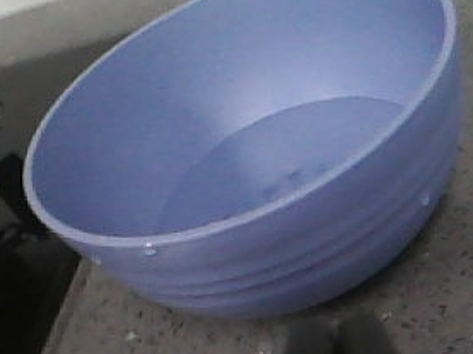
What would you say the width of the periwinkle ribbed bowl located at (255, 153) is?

That'd be about 11.9 centimeters.

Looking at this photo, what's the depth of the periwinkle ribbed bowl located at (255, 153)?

The depth is 33.8 centimeters.

